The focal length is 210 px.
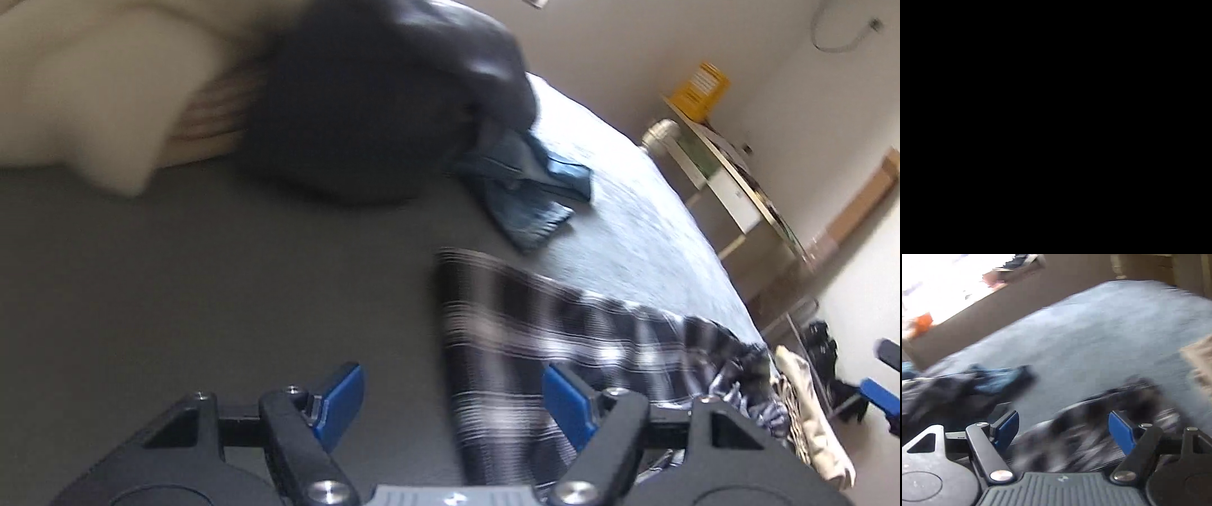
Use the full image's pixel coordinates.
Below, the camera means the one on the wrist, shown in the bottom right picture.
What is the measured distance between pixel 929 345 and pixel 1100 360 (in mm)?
1586

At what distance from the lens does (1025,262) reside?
143.5cm

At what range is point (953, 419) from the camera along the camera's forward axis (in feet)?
1.491

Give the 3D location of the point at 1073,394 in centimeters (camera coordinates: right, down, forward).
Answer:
(3.3, 2.8, 40.5)

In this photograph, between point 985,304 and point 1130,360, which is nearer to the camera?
point 1130,360

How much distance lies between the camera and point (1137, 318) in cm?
52.5

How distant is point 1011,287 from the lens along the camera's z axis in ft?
4.539

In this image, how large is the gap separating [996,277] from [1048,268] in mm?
509

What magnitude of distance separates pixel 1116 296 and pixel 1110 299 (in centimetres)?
2.8

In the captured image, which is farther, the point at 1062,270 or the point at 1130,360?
the point at 1062,270

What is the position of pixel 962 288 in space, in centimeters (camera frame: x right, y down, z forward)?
(-88.1, -83.4, 165.4)

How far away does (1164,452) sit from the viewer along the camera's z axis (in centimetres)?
7.1

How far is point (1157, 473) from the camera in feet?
0.171

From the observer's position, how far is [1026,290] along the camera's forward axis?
1.407 meters

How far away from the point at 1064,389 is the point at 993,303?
125.5 cm

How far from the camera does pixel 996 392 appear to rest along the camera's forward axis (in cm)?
49.4
